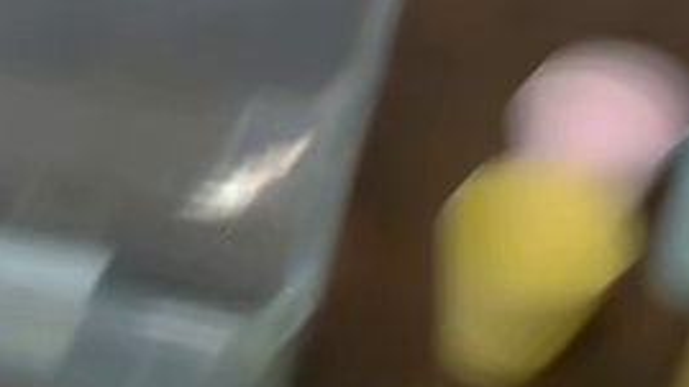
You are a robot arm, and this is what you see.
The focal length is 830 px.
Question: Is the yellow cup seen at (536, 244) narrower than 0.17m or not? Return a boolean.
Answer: true

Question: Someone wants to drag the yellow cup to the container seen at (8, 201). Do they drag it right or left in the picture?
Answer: left

